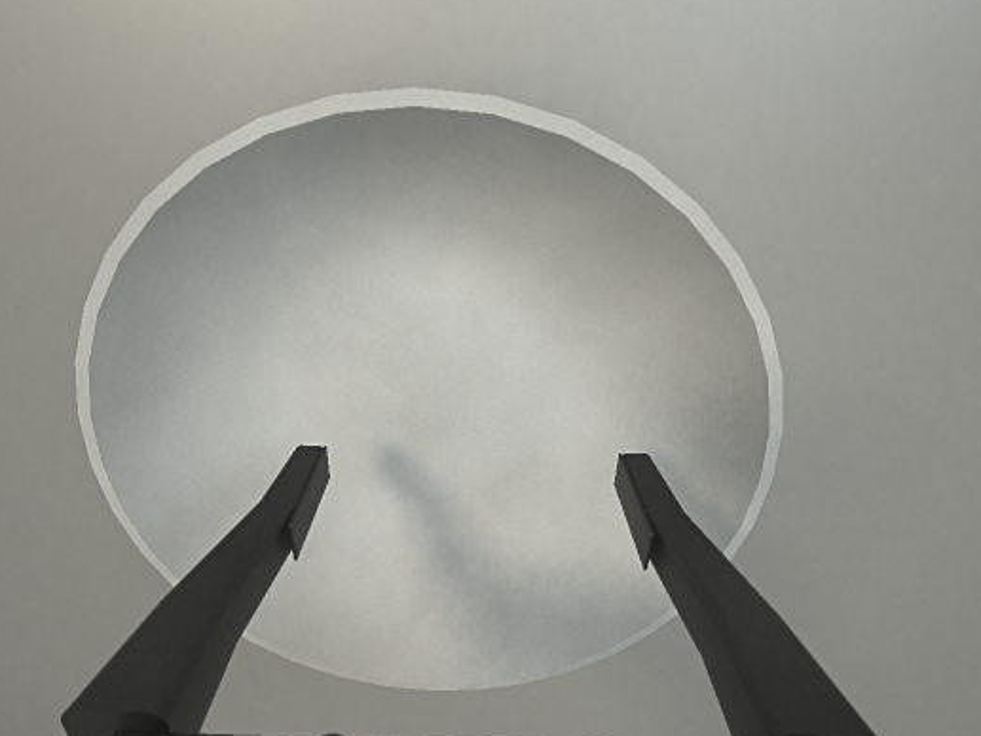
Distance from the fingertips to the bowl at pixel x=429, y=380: 3.4cm.
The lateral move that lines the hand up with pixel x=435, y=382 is 1.1cm to the left.
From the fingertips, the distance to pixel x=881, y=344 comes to 12.3cm.
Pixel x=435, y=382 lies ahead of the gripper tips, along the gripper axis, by 3.0cm.
